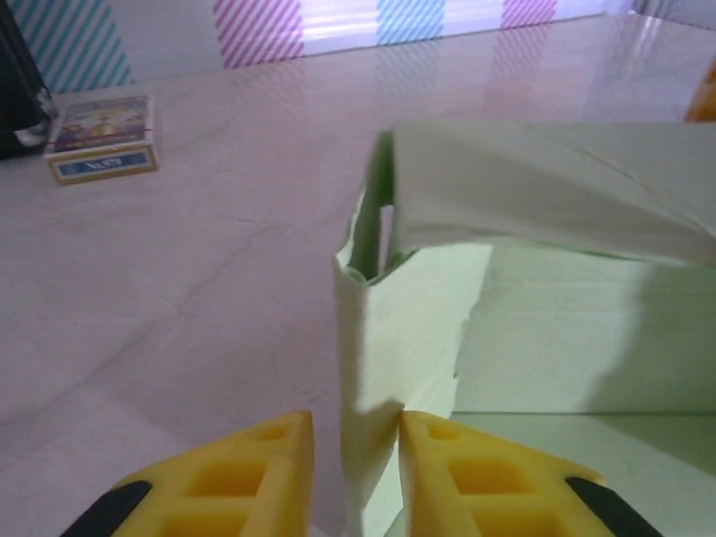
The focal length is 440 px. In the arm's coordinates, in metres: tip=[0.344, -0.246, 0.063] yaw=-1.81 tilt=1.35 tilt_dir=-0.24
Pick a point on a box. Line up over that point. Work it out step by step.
Box: at (558, 337)
Spot straight below the gripper: (352, 525)
Offset right in the picture ≈ 0.055 m
Offset up in the picture ≈ 0.031 m
Picture right, in the arm's axes = (cos(yaw), sin(yaw)) = (cos(-1.81), sin(-1.81)) = (-0.237, -0.972)
Picture up, in the arm's axes = (-sin(yaw), cos(yaw)) = (0.972, -0.237)
Move = offset right × picture right + offset up × picture up = 0.055 × (-0.237, -0.972) + 0.031 × (0.972, -0.237) = (0.017, -0.061) m
Goal = tip + move = (0.344, -0.246) + (0.017, -0.061) = (0.361, -0.307) m
Distance to move = √(0.017² + (-0.061)²) = 0.063 m
Lined up before moving (within 0.02 m)? 0.063 ≥ 0.02, so no
